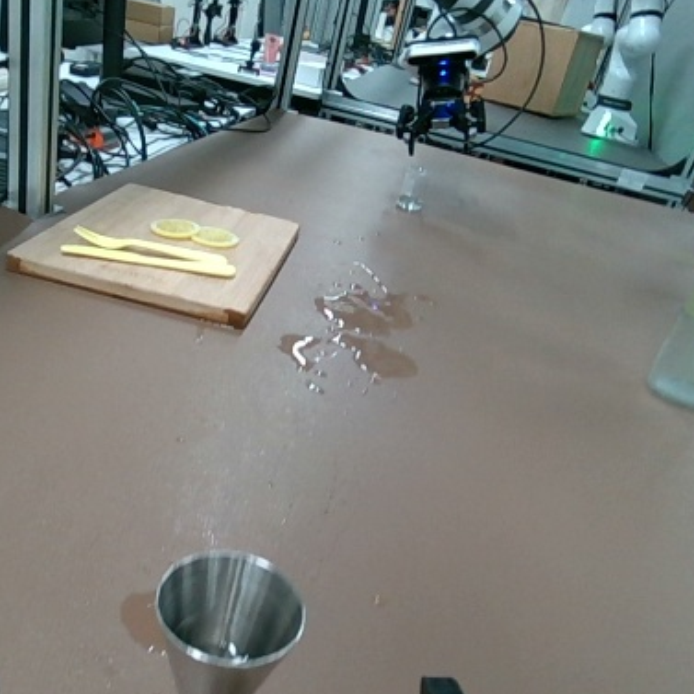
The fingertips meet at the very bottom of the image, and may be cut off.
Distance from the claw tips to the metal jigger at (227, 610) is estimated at 81 mm.
